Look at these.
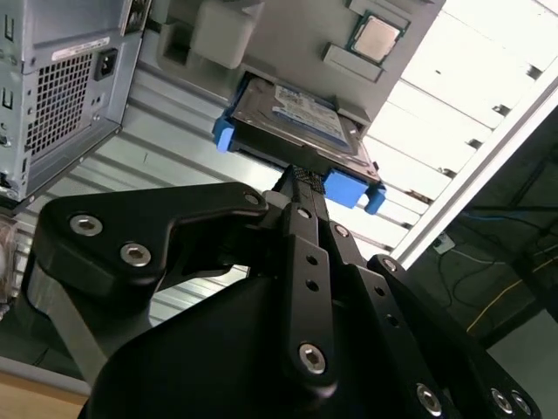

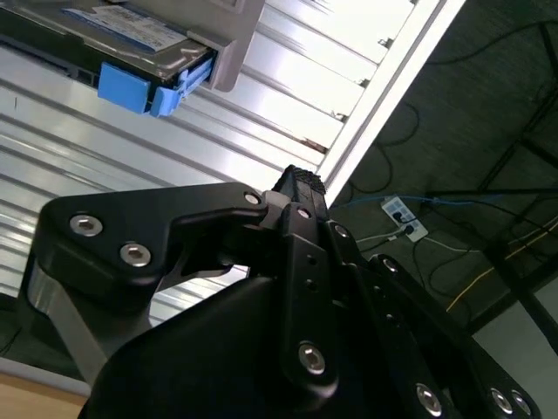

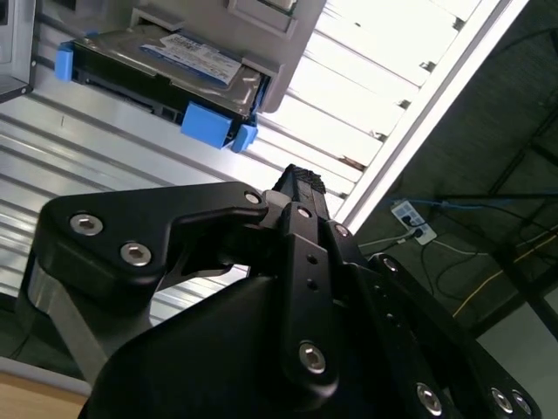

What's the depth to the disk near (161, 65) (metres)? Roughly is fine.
It's 0.21 metres away.
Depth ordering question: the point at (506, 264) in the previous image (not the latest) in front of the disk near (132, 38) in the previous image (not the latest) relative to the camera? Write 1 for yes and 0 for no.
0
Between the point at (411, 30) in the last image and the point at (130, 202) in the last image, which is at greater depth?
Probably the point at (411, 30) in the last image.
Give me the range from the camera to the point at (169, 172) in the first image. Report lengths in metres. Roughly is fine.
The depth is 0.40 metres.
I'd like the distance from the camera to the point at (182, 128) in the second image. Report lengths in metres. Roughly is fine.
0.37 metres from the camera.
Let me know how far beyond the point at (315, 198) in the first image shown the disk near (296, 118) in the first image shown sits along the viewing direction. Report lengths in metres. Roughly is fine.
It's 0.10 metres deeper.
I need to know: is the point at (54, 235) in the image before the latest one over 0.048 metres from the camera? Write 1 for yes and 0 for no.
1
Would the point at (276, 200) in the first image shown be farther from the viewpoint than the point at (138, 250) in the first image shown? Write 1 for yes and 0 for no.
1
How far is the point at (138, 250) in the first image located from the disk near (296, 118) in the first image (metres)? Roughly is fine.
Around 0.20 metres.
